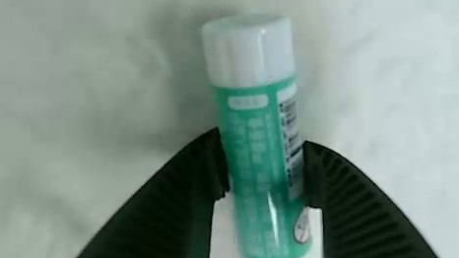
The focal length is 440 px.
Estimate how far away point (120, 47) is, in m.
0.136
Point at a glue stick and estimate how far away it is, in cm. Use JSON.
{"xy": [248, 48], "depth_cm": 11.5}
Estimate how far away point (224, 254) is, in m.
0.158
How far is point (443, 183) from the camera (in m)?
0.159
